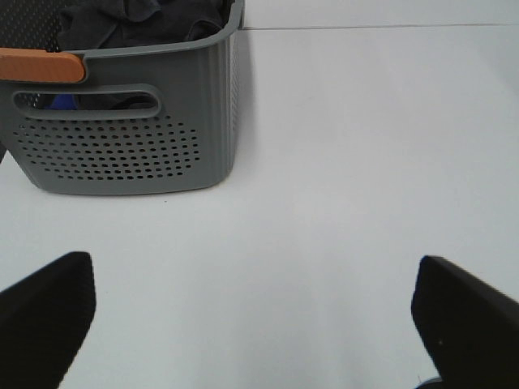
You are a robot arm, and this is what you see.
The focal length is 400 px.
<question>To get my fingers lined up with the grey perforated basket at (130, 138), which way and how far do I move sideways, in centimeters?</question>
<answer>Left by 11.6 cm</answer>
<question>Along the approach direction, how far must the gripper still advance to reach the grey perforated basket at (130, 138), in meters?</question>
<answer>0.268 m</answer>
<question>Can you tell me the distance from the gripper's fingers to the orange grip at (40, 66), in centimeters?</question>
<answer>27.3 cm</answer>
